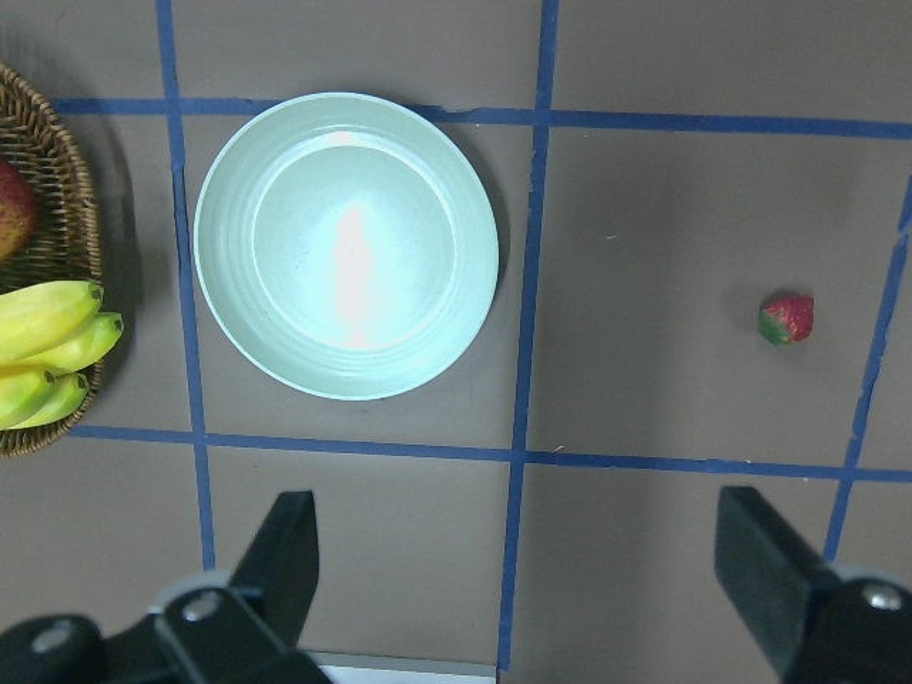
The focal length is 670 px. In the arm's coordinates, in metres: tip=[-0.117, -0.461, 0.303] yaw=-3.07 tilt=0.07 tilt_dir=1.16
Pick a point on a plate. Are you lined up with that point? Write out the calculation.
Plate: at (346, 231)
Going straight down, the gripper lands at: (509, 276)
Gap right in the picture ≈ -0.107 m
Gap up in the picture ≈ 0.033 m
Picture right, in the arm's axes = (cos(yaw), sin(yaw)) = (cos(-3.07), sin(-3.07)) = (-0.997, -0.072)
Picture up, in the arm's axes = (-sin(yaw), cos(yaw)) = (0.072, -0.997)
Move = gap right · picture right + gap up · picture up = -0.107 · (-0.997, -0.072) + 0.033 · (0.072, -0.997) = (0.109, -0.025) m
Goal = tip + move = (-0.117, -0.461) + (0.109, -0.025) = (-0.008, -0.486) m
Length of the move = √(0.109² + (-0.025)²) = 0.112 m
Lined up (within 0.02 m)? 0.112 ≥ 0.02, so no
